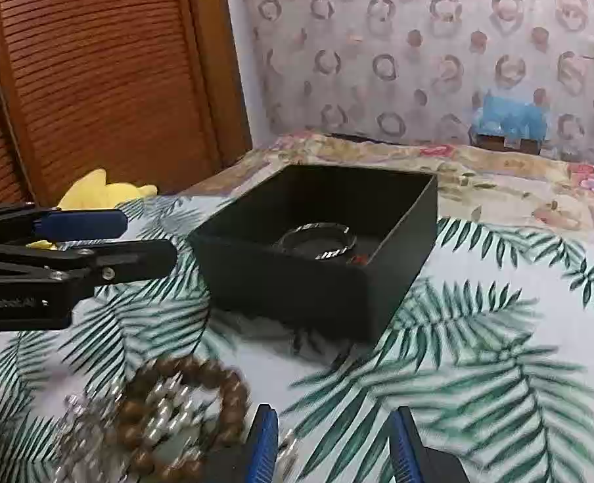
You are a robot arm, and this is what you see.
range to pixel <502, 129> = 168.2 centimeters
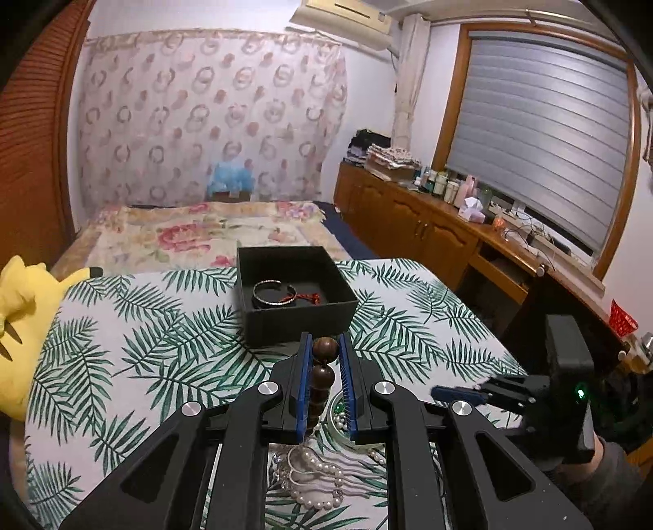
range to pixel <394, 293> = 41.4 centimeters
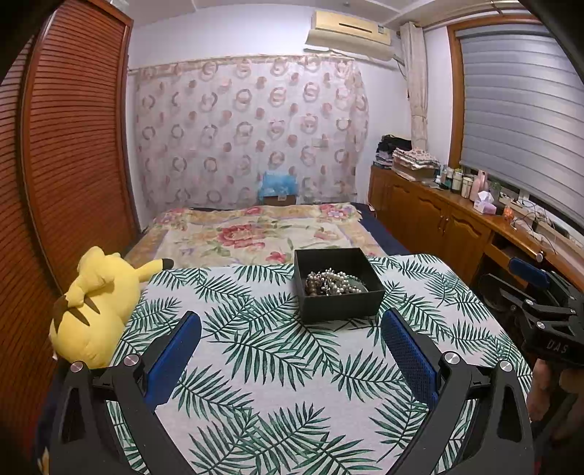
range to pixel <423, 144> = 173.0 centimeters
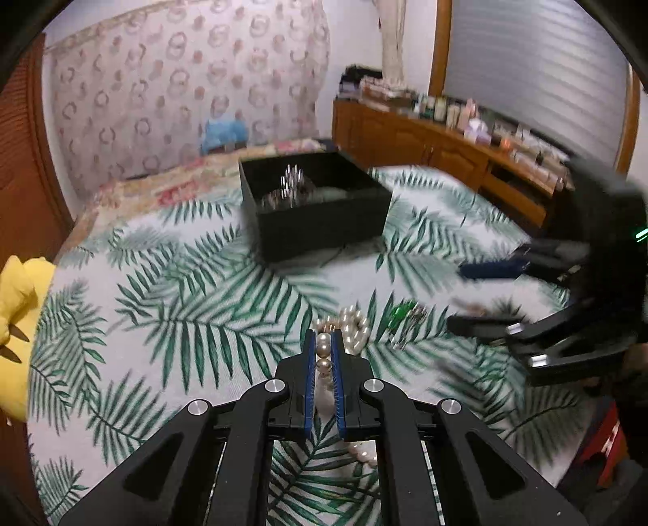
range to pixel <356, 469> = 11.2 centimeters
